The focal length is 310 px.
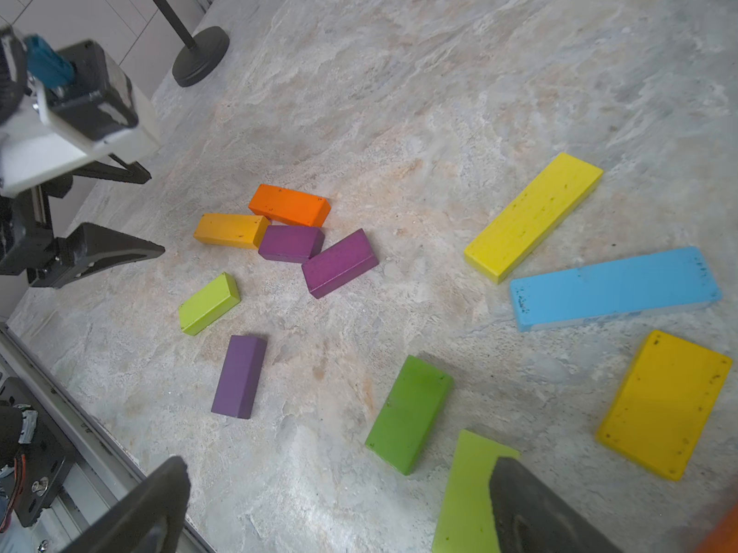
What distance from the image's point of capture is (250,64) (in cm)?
48.0

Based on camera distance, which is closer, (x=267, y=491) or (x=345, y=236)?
(x=267, y=491)

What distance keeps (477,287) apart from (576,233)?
0.069 metres

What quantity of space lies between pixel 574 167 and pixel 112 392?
1.489 feet

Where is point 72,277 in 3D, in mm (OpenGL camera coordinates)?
(-222, 0, -211)

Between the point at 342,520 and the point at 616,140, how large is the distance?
299 mm

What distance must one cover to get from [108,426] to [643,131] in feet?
1.663

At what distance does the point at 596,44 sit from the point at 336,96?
23.8 centimetres

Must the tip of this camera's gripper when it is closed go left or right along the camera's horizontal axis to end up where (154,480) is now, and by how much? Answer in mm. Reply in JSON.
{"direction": "left", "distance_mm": 46}

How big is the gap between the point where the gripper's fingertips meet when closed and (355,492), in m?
0.126

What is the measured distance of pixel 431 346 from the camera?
217 millimetres

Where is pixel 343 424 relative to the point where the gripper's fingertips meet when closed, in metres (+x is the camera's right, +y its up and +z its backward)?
(-0.010, -0.042, -0.122)

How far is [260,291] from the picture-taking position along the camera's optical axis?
0.289 meters

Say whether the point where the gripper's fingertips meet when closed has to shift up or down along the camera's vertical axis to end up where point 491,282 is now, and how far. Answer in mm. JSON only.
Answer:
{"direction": "up", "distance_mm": 51}

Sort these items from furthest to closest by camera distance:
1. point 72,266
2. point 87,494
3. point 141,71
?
point 141,71 > point 87,494 > point 72,266

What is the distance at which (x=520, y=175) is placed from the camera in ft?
0.815

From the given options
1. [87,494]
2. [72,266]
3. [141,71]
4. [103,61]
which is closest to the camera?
[103,61]

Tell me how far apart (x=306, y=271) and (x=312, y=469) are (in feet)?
0.460

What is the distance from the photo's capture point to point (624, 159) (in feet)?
0.749

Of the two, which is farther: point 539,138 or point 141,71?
point 141,71

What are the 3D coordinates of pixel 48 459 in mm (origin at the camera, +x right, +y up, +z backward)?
(-327, -174, -277)

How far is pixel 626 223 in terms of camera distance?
0.211m

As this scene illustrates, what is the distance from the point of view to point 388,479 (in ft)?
0.628

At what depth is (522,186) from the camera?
244 mm

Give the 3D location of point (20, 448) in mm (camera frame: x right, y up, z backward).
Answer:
(-379, -174, -292)

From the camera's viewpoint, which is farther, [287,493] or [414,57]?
[414,57]

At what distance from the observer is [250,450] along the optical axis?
22.7 cm
